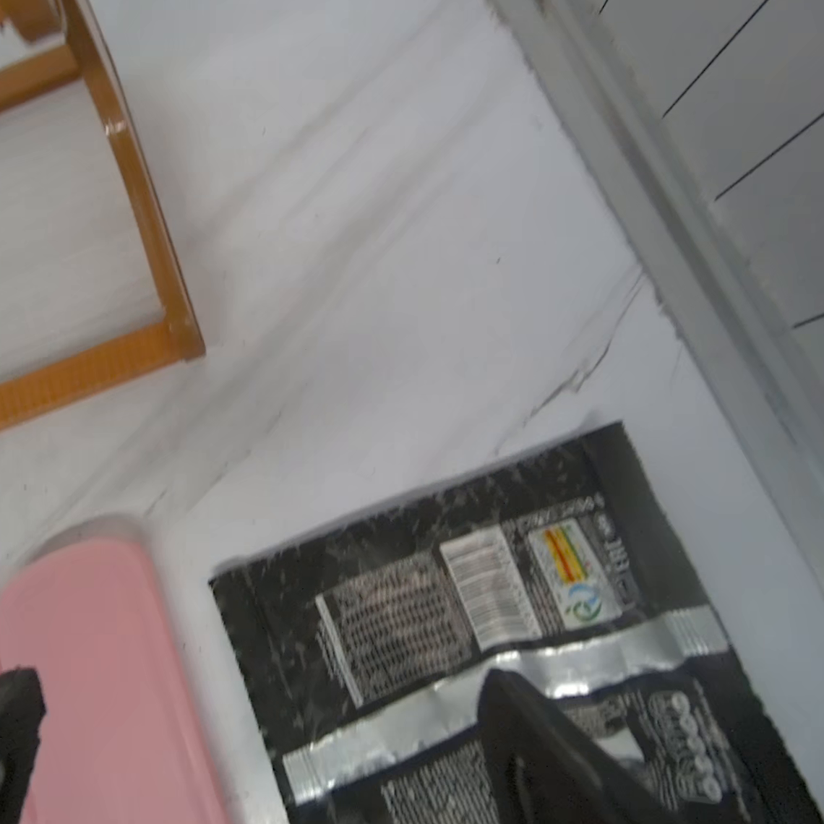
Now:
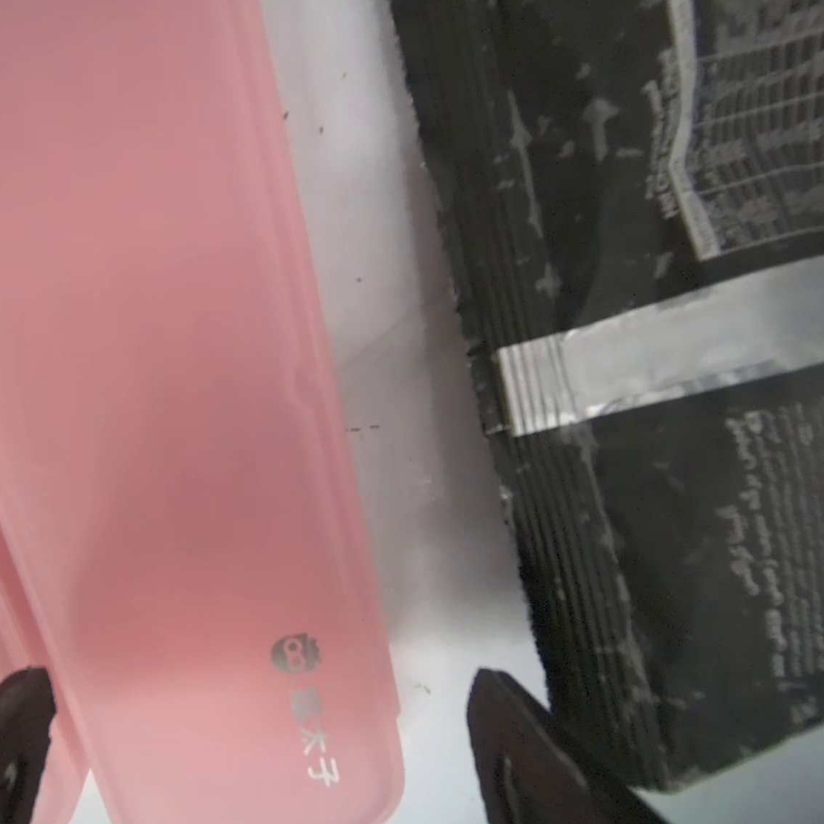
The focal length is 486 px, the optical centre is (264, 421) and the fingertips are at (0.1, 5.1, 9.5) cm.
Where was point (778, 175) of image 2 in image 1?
[384, 659]
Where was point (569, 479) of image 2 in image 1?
out of view
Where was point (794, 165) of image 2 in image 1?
[389, 655]
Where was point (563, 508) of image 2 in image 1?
out of view
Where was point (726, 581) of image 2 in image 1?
out of view
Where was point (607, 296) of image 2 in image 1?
[323, 726]
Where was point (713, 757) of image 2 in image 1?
out of view
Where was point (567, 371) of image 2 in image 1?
[314, 765]
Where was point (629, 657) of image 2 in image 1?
out of view
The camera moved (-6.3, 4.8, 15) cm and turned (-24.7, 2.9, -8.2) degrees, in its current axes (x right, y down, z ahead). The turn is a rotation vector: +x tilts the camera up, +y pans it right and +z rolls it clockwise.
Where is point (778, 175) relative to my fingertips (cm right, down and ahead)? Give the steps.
In image 1: (384, 659)
Lens distortion: small
With the camera's turn undone = (384, 659) rotated by (24.7, -2.9, 8.2) degrees = (330, 443)
Parallax in x = 330 - 778 = -448 px
Pixels from centre = 330 - 264 = 66 px
Depth = (focal length * move right - pixels from centre * move ahead) / parallax = (486 * (-6.3) - 66 * 15) / (-448) = (-3061.8 - 990) / (-448) = -4051.8 / (-448) = 9.0 cm
Right of the camera ~ 9.6 cm
Down from the camera ~ -4.3 cm
Offset = (right, down, depth) - fingertips = (9.6, -4.3, 9.0) - (0.1, 5.1, 9.5) = (9.5, -9.4, -0.5) cm
Would the fingertips close on that exact spot? no
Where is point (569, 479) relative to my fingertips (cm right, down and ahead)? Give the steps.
In image 1: out of view, so can't triangulate
Estimated depth ~ 9.7 cm
Right of the camera = (x - centre x) * depth / focal length = (569 - 264) * 9.7 / 486 = 6.1 cm
Down from the camera = (y - centre y) * depth / focal length = (479 - 421) * 9.7 / 486 = 1.2 cm
Offset = (right, down, depth) - fingertips = (6.1, 1.2, 9.7) - (0.1, 5.1, 9.5) = (6.0, -3.9, 0.2) cm
Would the fingertips close on that exact spot? no
